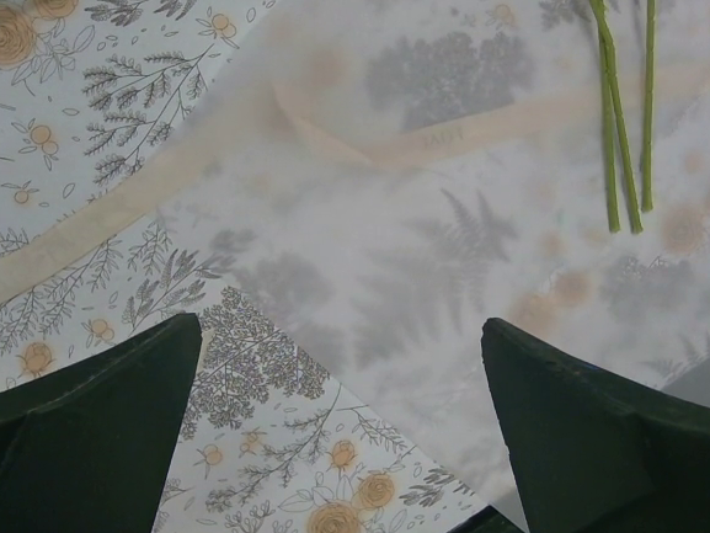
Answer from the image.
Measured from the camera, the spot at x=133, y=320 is 32.3 cm away.
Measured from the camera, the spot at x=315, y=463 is 35.1 cm away.
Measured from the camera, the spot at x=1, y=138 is 30.2 cm away.
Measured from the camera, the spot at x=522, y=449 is 11.8 cm away.
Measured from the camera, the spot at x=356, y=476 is 35.7 cm away.
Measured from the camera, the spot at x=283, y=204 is 33.5 cm away.
